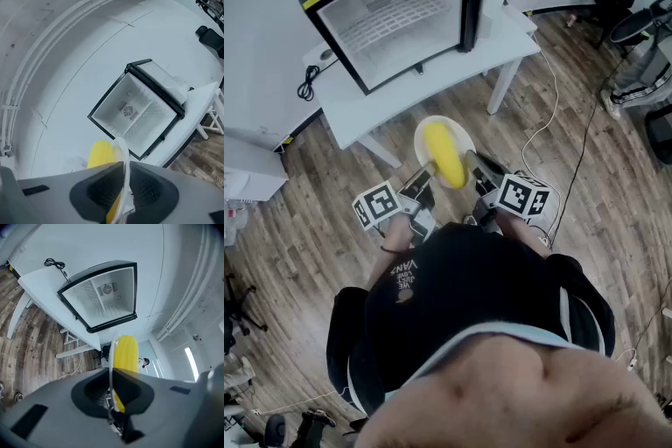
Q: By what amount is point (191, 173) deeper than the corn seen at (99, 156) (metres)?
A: 0.423m
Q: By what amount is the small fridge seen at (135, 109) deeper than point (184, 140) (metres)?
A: 0.372m
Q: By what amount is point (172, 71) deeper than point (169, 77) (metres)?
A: 0.406m
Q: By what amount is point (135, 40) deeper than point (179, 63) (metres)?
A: 0.224m
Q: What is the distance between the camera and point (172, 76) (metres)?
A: 0.617m
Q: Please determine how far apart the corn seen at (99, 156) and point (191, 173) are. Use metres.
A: 1.180m
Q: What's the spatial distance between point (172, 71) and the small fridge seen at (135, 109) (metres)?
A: 0.967m
